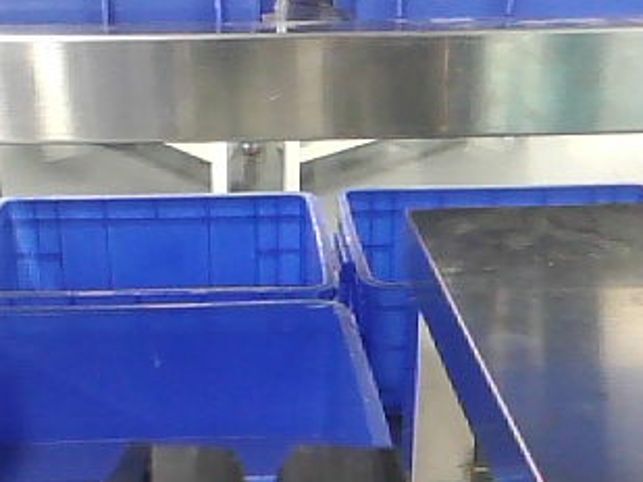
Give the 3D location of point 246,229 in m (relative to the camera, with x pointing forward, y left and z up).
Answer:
(1.272, 0.093, 0.014)

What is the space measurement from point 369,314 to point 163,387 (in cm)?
22.2

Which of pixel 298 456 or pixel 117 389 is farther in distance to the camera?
pixel 117 389

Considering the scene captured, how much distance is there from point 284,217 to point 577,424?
88.4 centimetres

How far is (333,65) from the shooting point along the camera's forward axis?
1.886ft

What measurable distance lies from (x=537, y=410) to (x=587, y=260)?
161 millimetres

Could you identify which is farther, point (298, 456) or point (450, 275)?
point (450, 275)

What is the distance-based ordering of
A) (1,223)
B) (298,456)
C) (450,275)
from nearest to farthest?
1. (298,456)
2. (450,275)
3. (1,223)

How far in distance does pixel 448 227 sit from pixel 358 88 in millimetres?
92

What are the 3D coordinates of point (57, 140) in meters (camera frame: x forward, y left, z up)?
(0.568, 0.147, 0.057)

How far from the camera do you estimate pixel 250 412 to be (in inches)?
41.74

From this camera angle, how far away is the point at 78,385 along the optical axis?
1.02 m

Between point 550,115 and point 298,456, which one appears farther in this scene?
point 550,115

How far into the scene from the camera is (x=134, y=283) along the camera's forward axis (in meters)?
1.29

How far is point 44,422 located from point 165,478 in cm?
97.5

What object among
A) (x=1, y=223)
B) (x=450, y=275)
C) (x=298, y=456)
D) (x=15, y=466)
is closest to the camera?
(x=298, y=456)

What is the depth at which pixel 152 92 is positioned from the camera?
0.57 meters

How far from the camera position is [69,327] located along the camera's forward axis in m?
1.00

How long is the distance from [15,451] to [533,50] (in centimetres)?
68.7

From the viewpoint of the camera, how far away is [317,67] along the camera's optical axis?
1.885ft

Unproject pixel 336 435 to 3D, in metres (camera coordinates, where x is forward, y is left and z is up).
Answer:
(1.017, -0.014, -0.193)

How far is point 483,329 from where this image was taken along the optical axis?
1.547ft

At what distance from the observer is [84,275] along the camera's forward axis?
4.233 ft
